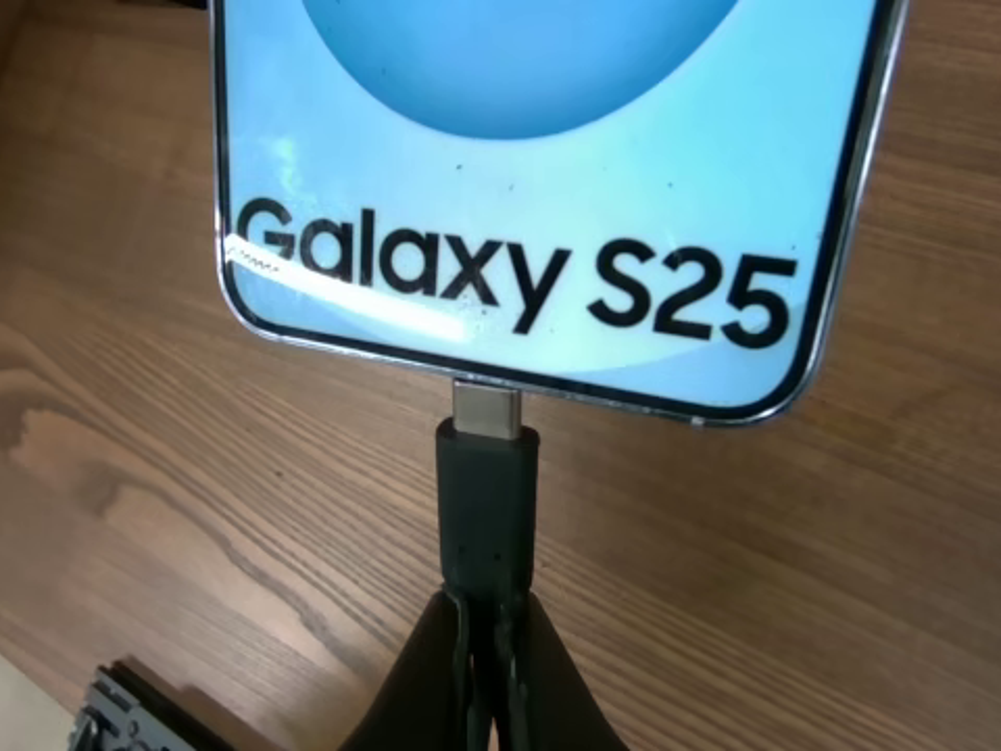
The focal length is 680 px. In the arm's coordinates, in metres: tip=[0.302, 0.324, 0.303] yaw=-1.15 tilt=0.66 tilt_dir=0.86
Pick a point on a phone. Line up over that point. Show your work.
Phone: pixel (541, 180)
Going straight down, the gripper lands at: (659, 519)
Error right in the image ≈ 0.016 m (measured in the arm's xy plane; from this camera angle, the point appears left of the landing spot)
Error up in the image ≈ 0.050 m
Image right, in the arm's axes = (cos(yaw), sin(yaw)) = (cos(-1.15), sin(-1.15)) = (0.408, -0.913)
Image up, in the arm's axes = (-sin(yaw), cos(yaw)) = (0.913, 0.408)
Move = error right × image right + error up × image up = 0.016 × (0.408, -0.913) + 0.050 × (0.913, 0.408) = (0.052, 0.006) m
Goal = tip + move = (0.302, 0.324) + (0.052, 0.006) = (0.354, 0.330) m
Length of the move = √(0.052² + 0.006²) = 0.052 m
Lined up before the move (within 0.02 m)? 0.052 ≥ 0.02, so no
